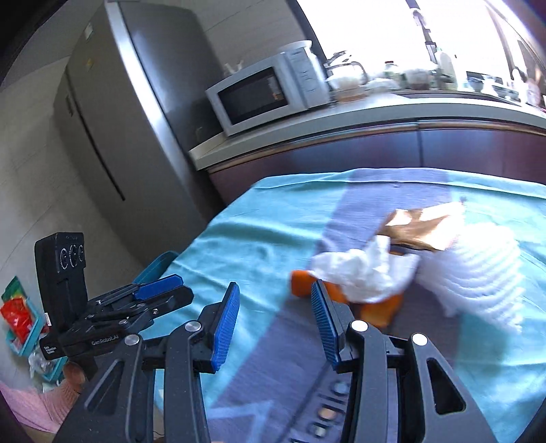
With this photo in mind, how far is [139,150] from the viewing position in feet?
2.070

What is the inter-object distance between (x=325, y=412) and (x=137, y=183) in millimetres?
973

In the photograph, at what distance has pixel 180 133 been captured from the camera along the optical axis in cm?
66.1

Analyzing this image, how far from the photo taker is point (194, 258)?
322mm

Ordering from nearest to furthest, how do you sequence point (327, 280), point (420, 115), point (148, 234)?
point (327, 280), point (420, 115), point (148, 234)

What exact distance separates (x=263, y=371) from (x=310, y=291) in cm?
8.4

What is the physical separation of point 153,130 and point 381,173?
27.02 inches

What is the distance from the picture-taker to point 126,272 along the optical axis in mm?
1232

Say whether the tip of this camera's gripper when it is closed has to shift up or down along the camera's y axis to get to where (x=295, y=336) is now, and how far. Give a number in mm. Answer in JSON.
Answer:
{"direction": "down", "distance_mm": 50}

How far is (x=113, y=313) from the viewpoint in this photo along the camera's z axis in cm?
12.5

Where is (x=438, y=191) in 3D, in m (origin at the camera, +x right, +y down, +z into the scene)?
(0.228, -0.063, 0.222)

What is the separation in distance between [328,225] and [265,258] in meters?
0.091

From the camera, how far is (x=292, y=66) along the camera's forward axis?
55.0 cm

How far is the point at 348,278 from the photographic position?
15.5cm

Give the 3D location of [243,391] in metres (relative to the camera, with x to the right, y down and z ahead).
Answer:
(-0.025, 0.128, 0.137)

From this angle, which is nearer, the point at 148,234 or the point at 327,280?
the point at 327,280

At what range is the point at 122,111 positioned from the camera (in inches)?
20.56

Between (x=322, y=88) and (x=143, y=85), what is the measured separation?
640 millimetres

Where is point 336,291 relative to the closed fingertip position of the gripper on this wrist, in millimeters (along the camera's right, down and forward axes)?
(49, 9, 33)

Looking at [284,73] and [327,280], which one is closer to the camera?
[327,280]

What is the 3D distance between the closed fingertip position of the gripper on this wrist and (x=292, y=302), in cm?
7.3

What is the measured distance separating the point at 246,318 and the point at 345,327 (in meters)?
0.140

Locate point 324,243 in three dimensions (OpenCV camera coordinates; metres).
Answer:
(0.058, 0.009, 0.241)

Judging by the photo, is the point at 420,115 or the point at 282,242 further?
the point at 420,115

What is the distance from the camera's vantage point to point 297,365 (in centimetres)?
14.3

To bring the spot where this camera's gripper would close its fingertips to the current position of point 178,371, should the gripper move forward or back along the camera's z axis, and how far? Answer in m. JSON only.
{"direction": "back", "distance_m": 0.077}

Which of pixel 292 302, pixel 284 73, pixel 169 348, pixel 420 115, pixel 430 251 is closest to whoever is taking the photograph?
pixel 169 348
